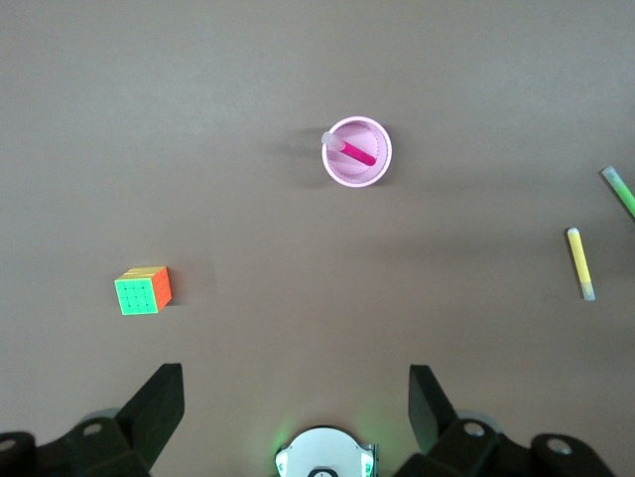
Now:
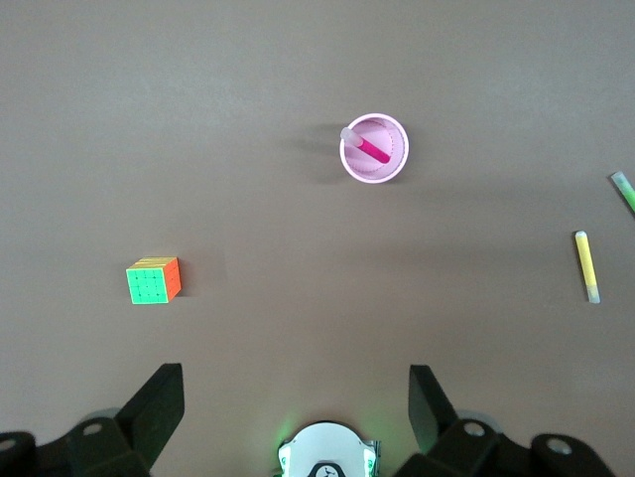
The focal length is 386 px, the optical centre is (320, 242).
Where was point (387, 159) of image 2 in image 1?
[373, 161]
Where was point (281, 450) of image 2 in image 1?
[278, 456]
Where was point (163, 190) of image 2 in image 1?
[149, 199]
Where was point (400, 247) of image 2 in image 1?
[390, 250]
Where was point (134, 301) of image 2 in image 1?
[124, 312]
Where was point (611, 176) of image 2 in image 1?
[602, 171]
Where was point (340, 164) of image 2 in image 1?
[324, 169]
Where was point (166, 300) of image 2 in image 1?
[155, 310]
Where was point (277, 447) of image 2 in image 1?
[274, 453]
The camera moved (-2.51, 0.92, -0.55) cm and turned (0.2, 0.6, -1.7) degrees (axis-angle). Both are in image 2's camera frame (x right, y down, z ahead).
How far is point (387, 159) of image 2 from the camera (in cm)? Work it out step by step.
Match in image 1: (373, 161)
Lens distortion: small
Corrected for the turn = (373, 161) rotated by (-0.2, -0.6, 1.7) degrees = (371, 164)
Parallax in x = 371 - 387 = -16 px
Pixels from centre = 371 - 320 = 51 px
Depth = (focal length × move right - pixels from centre × move ahead) / parallax = (386 × (-2.51) - 51 × (-0.55)) / (-16) = (-968.86 - (-28.05)) / (-16) = -940.81 / (-16) = 58.8 cm
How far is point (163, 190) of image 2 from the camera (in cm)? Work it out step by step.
Match in image 1: (149, 199)
Lens distortion: small
Corrected for the turn = (149, 199) rotated by (-0.2, -0.6, 1.7) degrees = (146, 195)
Parallax in x = 146 - 163 = -17 px
Pixels from centre = 146 - 320 = -174 px
Depth = (focal length × move right - pixels from centre × move ahead) / parallax = (386 × (-2.51) - (-174) × (-0.55)) / (-17) = (-968.86 - 95.7) / (-17) = -1064.56 / (-17) = 62.6 cm
